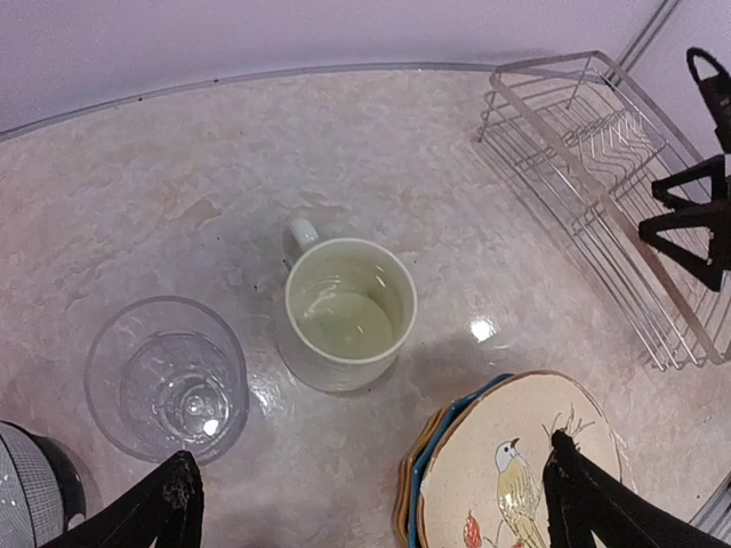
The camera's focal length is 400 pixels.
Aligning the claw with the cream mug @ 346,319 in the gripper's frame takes 0.017 m to the left and 0.098 m down.
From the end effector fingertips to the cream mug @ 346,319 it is 0.250 m.
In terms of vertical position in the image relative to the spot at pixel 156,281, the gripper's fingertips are further down.
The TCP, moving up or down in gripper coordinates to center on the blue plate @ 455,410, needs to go 0.108 m down.
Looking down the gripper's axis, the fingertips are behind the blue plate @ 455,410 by 0.129 m.
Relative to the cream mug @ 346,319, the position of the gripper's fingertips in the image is lower.
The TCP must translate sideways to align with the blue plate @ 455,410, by 0.059 m to the right.
